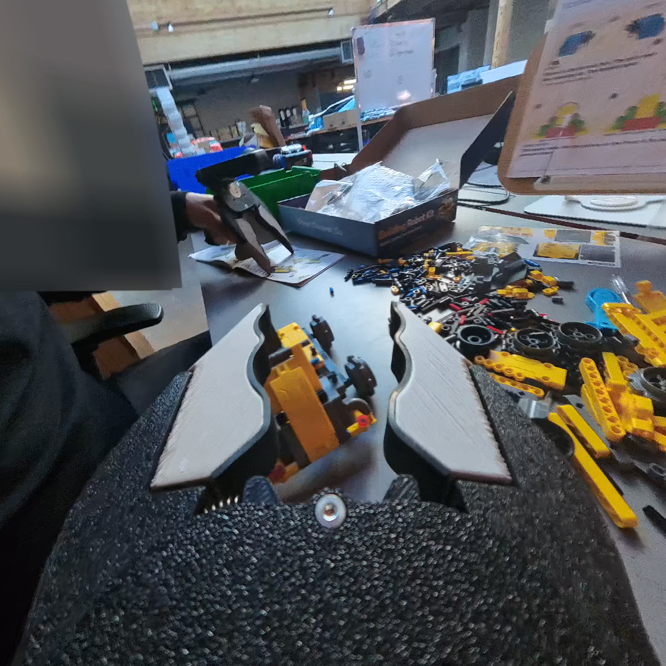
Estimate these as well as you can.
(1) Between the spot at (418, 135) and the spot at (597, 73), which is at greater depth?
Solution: spot at (418, 135)
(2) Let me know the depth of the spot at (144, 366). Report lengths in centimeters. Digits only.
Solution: 47.0
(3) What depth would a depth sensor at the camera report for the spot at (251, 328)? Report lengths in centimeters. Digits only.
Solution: 11.2
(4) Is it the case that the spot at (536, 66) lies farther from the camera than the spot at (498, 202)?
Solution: No.
